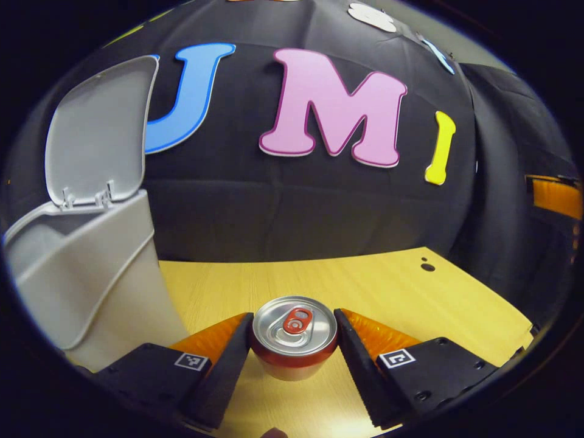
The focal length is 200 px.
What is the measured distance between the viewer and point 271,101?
1.059 ft

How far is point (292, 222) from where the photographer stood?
492 mm

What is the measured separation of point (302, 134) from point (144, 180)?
0.361 meters

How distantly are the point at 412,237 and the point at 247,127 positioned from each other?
2.195 ft

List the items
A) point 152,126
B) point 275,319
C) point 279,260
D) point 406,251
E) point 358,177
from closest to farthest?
1. point 275,319
2. point 152,126
3. point 358,177
4. point 279,260
5. point 406,251

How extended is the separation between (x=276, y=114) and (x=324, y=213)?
29.6 centimetres

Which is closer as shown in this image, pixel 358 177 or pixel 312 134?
pixel 312 134

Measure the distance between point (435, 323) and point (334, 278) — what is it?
0.330 m

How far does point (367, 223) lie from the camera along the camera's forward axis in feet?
1.771

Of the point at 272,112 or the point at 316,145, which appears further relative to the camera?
the point at 316,145

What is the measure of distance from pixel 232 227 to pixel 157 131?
0.315 m

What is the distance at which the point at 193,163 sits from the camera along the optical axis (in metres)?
0.350

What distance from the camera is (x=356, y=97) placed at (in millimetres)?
341

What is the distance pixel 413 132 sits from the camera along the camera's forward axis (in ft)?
1.346

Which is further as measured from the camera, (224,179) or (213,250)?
(213,250)

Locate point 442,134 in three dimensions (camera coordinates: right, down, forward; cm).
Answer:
(48.6, -31.6, 43.3)

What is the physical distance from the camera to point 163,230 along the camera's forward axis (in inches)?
16.31

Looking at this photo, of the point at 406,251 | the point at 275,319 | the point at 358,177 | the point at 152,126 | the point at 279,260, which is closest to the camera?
the point at 275,319

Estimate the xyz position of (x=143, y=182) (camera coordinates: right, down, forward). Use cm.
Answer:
(-32.9, -9.5, 33.2)

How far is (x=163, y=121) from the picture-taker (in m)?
0.281

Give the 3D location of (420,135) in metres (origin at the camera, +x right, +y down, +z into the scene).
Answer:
(0.363, -0.274, 0.419)

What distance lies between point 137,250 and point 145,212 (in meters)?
0.044

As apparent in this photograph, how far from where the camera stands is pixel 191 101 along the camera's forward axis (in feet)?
0.916
